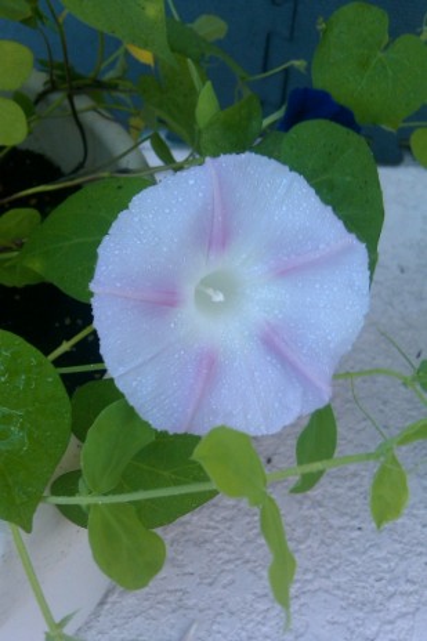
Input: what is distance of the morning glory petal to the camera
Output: 48.8 cm.
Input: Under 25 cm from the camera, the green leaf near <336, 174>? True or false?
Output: False.
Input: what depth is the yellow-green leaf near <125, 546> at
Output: 50.4 cm.
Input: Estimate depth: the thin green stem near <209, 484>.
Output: 46.2 cm.
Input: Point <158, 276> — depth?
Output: 46.3 cm.
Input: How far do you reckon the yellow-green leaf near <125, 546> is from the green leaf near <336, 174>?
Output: 14.9 cm.
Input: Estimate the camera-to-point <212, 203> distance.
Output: 46.3 cm.
